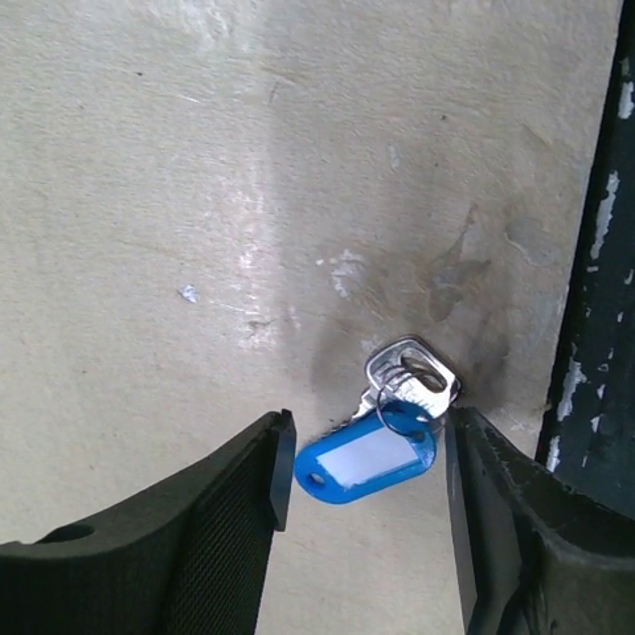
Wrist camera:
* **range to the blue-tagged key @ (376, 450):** 16 centimetres
